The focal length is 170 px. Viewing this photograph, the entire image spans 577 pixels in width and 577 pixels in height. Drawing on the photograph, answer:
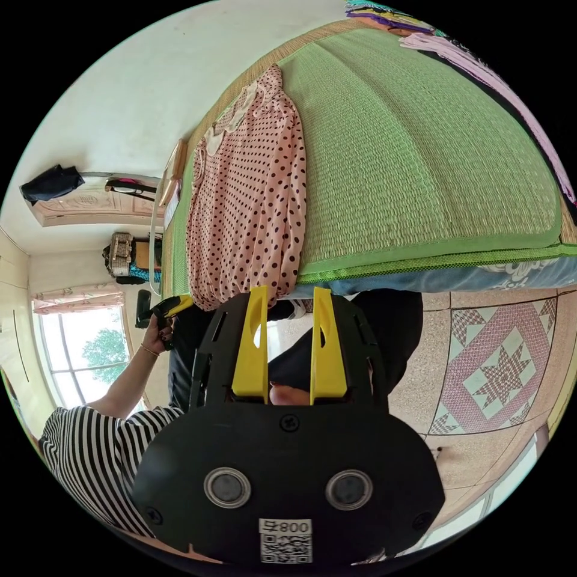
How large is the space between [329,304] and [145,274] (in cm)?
250.5

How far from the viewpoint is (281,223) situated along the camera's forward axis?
7.17 inches

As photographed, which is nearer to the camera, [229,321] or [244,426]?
[244,426]

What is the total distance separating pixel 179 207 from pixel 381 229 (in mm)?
795

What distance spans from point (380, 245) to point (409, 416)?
2.521 ft

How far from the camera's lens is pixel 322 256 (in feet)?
0.55

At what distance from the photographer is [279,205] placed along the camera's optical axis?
0.611ft

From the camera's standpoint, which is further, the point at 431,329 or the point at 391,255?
the point at 431,329

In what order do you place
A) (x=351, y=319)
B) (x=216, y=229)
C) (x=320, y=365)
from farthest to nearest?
(x=216, y=229) > (x=351, y=319) > (x=320, y=365)

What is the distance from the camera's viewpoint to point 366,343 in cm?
7.8

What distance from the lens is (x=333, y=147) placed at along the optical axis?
0.15 metres

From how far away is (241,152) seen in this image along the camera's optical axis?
10.14 inches

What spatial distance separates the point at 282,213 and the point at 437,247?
0.16m

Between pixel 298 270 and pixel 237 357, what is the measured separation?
13.5 cm

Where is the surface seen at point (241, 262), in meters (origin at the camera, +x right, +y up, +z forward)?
(-0.072, 0.047, 0.237)

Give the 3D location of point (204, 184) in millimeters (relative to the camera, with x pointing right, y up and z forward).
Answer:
(-252, 315, 389)

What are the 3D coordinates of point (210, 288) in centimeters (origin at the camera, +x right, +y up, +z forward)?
(-17.1, 1.2, 33.1)

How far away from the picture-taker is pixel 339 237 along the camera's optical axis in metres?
0.15

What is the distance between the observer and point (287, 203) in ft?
0.61

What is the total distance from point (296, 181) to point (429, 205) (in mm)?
143

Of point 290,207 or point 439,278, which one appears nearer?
point 439,278

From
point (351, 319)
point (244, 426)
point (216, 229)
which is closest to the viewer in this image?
point (244, 426)

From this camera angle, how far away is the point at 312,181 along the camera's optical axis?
171 millimetres
